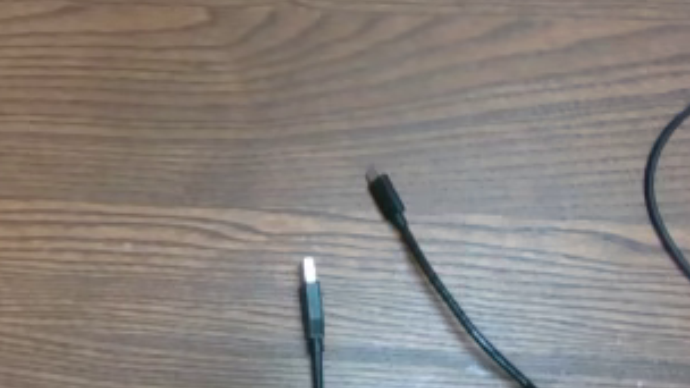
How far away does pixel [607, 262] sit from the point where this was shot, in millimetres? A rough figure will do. 405mm
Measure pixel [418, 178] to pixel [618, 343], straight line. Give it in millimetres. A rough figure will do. 133mm
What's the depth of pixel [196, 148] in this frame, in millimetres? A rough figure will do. 409mm
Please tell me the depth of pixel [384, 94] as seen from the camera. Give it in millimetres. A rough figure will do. 428mm
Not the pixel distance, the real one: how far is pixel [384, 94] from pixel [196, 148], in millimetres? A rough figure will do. 110mm
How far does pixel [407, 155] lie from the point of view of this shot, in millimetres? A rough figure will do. 416mm
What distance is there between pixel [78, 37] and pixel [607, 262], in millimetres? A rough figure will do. 320mm
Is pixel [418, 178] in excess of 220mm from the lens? Yes
